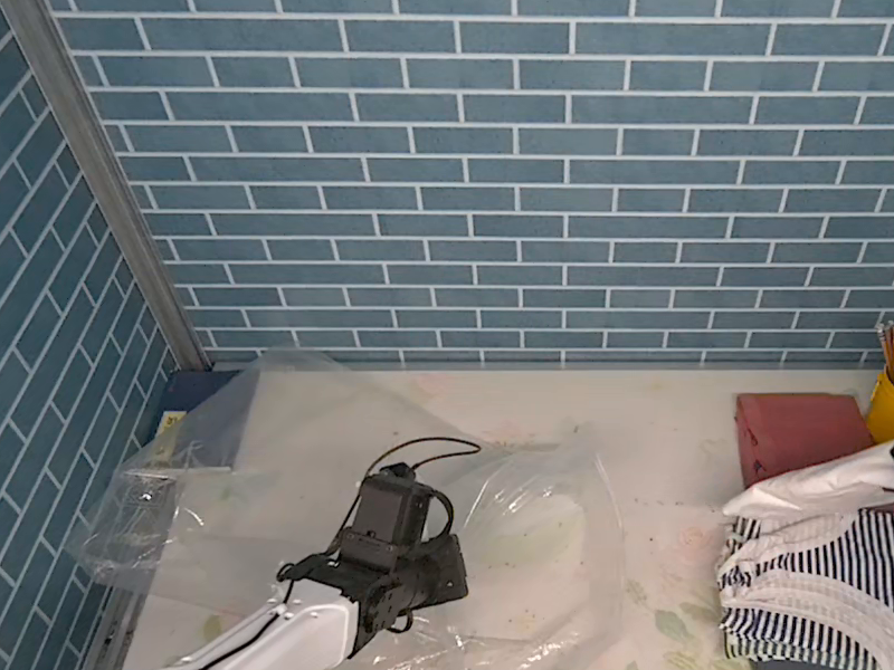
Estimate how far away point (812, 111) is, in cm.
95.8
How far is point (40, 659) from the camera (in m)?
0.891
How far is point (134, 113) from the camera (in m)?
0.952
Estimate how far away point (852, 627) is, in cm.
89.2
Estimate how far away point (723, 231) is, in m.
1.088
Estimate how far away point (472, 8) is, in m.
0.865
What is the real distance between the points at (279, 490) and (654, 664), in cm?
53.9
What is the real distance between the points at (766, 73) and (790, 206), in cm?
18.5
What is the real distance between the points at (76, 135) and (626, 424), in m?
0.760
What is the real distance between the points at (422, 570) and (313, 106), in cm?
55.7
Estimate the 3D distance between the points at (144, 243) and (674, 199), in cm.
68.7
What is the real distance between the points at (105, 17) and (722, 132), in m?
0.689
